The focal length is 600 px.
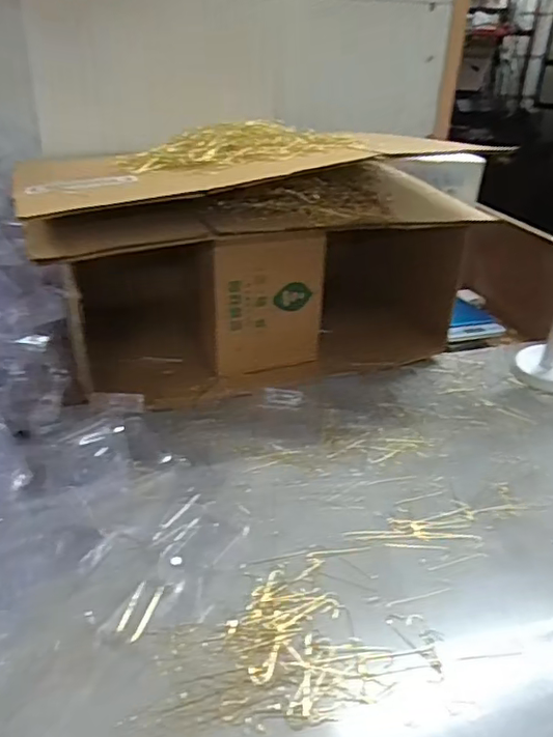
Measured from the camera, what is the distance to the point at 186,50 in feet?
2.891

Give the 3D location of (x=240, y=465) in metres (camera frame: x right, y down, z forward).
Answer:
(-0.039, 0.104, 0.638)

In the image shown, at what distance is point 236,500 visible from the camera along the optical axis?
582 millimetres

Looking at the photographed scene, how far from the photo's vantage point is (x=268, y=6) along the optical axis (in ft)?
2.931

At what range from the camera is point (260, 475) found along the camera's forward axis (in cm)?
62.5

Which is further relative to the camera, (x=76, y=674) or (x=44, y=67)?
(x=44, y=67)

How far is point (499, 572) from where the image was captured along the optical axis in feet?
1.750

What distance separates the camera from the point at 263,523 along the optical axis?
562 millimetres

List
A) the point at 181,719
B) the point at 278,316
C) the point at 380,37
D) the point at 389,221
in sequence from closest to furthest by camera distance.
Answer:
the point at 181,719, the point at 389,221, the point at 278,316, the point at 380,37

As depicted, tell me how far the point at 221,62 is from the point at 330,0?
24.1 cm

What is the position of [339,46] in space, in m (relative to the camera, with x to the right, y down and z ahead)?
(0.110, -0.559, 1.035)

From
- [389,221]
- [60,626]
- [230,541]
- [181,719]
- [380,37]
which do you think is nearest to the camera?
[181,719]

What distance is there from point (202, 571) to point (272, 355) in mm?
359

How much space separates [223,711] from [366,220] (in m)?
0.492

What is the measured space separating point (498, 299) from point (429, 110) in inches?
16.11

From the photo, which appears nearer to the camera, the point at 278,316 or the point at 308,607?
the point at 308,607

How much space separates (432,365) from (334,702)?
0.544 meters

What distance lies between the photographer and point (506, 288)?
110.1 cm

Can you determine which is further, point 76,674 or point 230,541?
point 230,541

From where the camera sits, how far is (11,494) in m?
0.510

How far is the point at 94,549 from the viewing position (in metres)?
0.516

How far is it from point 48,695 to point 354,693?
0.705 feet

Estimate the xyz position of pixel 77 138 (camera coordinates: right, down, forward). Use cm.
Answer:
(-28.8, -33.3, 86.3)
